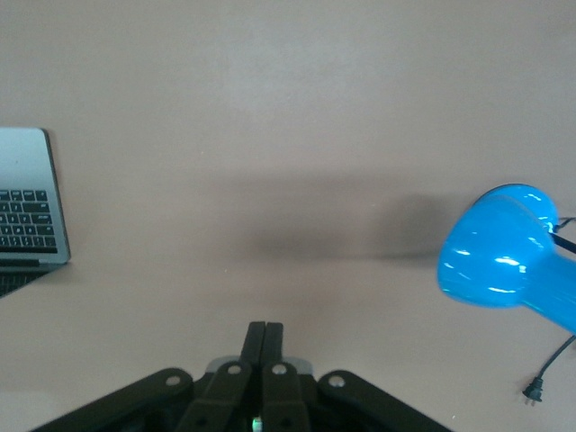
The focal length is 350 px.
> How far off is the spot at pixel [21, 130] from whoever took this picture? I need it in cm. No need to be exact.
50 centimeters
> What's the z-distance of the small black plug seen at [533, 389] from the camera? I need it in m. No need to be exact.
0.61 meters
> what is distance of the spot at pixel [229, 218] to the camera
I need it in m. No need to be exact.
0.54 meters
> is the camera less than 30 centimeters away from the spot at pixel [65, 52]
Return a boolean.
false
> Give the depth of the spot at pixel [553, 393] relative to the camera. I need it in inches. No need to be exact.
25 inches
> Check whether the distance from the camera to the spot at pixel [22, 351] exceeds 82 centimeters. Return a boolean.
false
